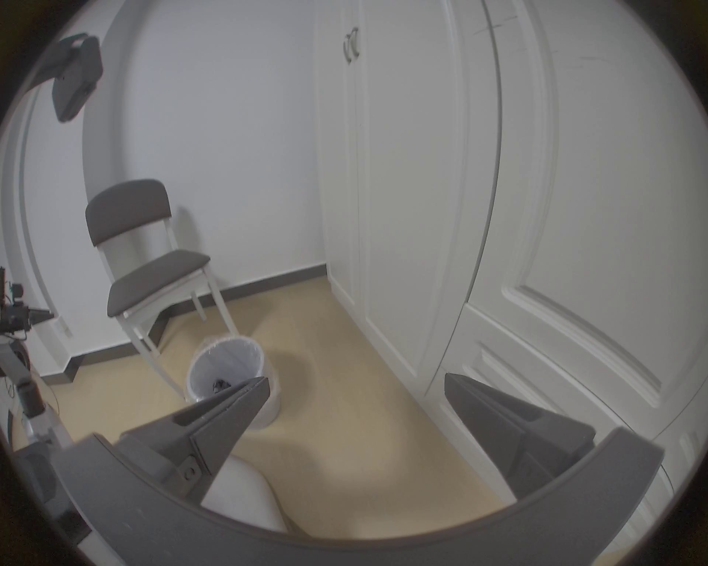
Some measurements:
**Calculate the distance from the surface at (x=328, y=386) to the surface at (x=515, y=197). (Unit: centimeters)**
About 71.6 centimeters

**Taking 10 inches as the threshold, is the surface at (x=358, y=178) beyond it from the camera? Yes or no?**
Yes

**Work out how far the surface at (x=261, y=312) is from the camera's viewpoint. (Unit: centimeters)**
About 98.8 centimeters

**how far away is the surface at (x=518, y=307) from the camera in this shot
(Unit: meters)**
About 0.217 meters

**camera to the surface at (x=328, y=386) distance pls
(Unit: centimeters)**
About 63.0 centimeters

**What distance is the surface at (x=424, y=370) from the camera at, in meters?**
About 0.459 meters

